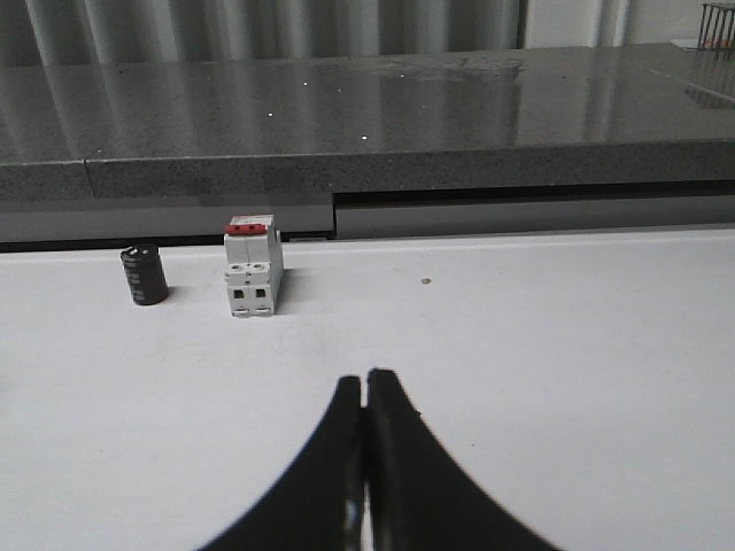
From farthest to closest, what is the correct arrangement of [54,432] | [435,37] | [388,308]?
[435,37]
[388,308]
[54,432]

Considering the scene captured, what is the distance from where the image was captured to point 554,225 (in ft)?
1.921

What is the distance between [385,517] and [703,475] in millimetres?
310

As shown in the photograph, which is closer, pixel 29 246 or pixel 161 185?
pixel 161 185

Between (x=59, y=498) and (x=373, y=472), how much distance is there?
299 mm

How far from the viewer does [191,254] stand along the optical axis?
22.59 inches

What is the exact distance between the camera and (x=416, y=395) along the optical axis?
1.238 feet

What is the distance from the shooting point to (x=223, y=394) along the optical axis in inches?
15.21

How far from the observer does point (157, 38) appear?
1.030m

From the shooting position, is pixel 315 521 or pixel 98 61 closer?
pixel 315 521

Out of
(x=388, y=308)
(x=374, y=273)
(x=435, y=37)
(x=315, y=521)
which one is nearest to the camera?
(x=315, y=521)

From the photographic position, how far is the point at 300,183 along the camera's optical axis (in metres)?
0.538

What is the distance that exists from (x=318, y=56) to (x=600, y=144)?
0.658 metres

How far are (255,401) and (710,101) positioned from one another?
0.595 metres

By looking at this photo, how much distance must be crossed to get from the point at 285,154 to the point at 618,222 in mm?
344

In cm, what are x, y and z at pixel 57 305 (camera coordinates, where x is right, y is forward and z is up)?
(-26.7, 49.9, -3.8)

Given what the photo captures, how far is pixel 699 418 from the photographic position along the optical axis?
1.146ft

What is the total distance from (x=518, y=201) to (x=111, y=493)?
1.428ft

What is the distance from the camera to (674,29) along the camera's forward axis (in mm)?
1031

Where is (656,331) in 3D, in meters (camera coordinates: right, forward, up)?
(0.220, 0.430, -0.052)

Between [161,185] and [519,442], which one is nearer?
[519,442]

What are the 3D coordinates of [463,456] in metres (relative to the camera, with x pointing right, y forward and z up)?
(0.058, 0.330, -0.113)

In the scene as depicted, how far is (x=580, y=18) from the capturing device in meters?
1.021
